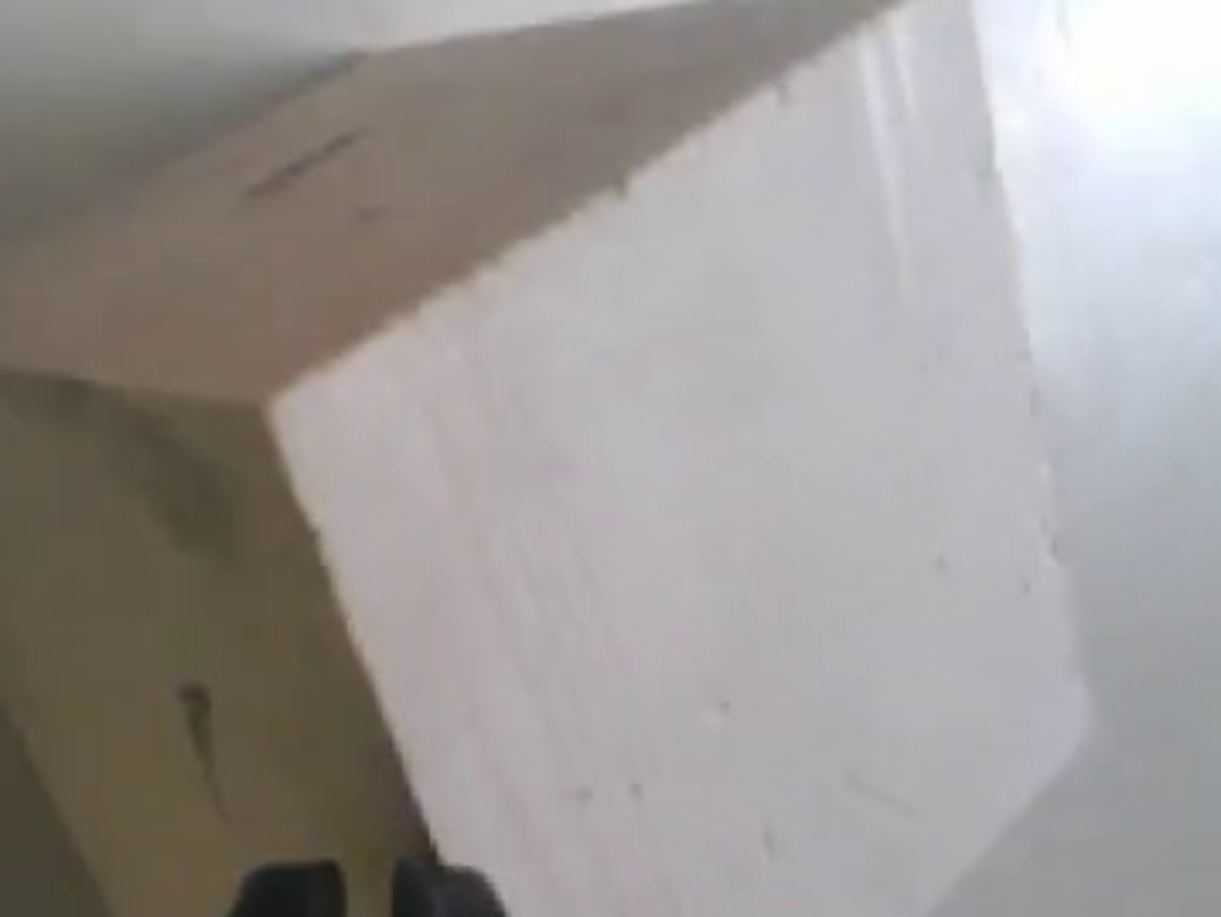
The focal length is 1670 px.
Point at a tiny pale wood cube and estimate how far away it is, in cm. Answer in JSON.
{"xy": [506, 468], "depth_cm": 11.8}
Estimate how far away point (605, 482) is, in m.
0.124
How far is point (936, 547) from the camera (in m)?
0.151
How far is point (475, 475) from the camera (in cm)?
11.6
